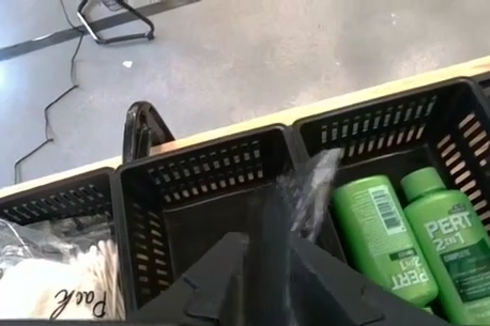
To reach the green PERT bottle at (481, 298), the hand has to go right.
For pointing at the green PERT bottle at (481, 298), the required shift in the wrist image is down.
In the pointing direction, the distance still to close between the jaws and the green PERT bottle at (481, 298) is 0.059 m.
